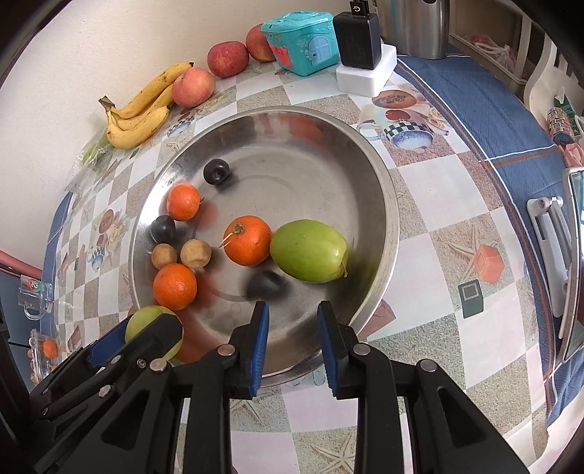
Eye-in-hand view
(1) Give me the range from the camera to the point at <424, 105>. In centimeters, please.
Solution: The depth is 18 cm.
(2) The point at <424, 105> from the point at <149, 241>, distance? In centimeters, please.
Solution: 33 cm or so.
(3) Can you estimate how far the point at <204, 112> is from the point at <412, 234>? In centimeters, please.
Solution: About 31 cm.
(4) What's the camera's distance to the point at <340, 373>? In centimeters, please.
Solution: Its depth is about 7 cm.
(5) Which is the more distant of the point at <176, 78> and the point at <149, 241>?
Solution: The point at <176, 78>, it's more distant.
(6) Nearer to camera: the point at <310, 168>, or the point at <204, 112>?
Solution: The point at <310, 168>.
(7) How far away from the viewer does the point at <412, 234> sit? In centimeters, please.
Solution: I'd estimate 15 cm.
